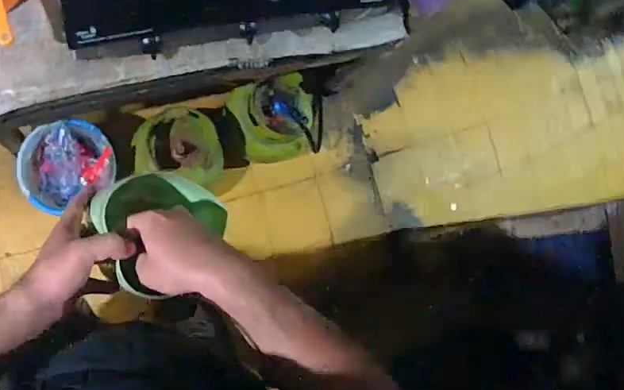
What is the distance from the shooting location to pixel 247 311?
42.0 centimetres

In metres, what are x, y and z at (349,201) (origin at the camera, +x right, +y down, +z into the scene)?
(0.125, 0.023, 1.609)

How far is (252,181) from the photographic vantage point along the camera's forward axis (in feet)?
4.665

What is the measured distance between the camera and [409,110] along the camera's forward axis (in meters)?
1.746

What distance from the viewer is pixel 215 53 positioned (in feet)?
3.095

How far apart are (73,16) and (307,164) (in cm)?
85.7

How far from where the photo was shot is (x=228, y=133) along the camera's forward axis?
1.322m

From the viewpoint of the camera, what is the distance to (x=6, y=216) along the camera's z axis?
1246 millimetres

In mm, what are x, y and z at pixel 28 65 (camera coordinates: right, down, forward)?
(-539, -251, 813)

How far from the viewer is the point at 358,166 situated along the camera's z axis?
1641 mm

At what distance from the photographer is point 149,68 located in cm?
89.9

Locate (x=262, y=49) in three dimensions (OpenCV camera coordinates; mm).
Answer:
(-97, -302, 1000)

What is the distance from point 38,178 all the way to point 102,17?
1.635 feet

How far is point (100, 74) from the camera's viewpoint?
0.867 metres
